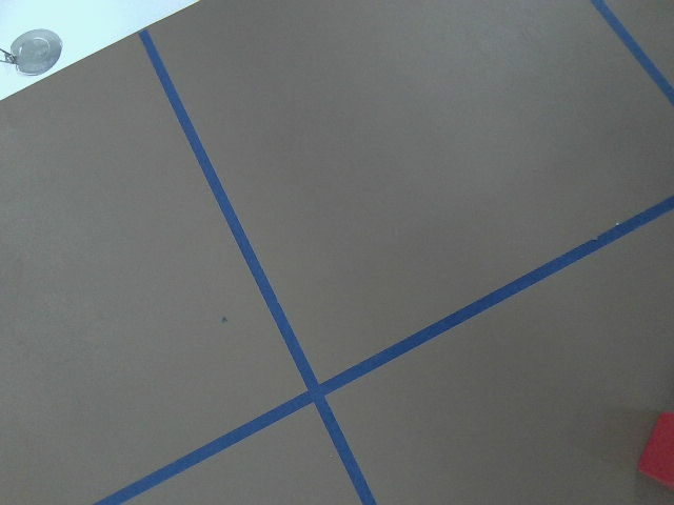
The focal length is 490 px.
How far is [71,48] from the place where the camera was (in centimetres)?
56.6

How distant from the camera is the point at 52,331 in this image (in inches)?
17.21

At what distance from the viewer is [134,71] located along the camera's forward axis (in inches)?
19.31

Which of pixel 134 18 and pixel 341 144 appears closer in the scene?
pixel 341 144

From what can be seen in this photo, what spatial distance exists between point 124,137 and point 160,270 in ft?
0.463

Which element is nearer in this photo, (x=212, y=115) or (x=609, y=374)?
(x=609, y=374)

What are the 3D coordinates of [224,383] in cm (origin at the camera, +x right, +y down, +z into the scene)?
(-9.5, 11.0, 41.5)

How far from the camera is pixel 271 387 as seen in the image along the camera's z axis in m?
0.411

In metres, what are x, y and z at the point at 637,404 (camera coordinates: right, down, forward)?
(0.238, 0.119, 0.386)

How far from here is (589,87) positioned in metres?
0.448

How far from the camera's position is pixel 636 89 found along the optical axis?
44.4 cm

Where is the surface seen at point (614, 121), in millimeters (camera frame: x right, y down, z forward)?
(250, -120, 439)

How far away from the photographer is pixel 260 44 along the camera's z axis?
1.594 feet

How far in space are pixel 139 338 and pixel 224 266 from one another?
97mm

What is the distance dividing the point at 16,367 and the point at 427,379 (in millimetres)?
360

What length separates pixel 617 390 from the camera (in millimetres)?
390

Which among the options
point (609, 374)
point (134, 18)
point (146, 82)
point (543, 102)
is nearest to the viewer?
point (609, 374)

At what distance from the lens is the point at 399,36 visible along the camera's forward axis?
47.6 centimetres

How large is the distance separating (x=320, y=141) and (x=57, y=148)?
0.851 ft

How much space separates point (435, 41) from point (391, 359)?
30.4cm

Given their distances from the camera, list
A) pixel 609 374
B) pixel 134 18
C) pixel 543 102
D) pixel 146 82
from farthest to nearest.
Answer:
1. pixel 134 18
2. pixel 146 82
3. pixel 543 102
4. pixel 609 374

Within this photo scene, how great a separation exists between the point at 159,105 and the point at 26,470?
0.348m
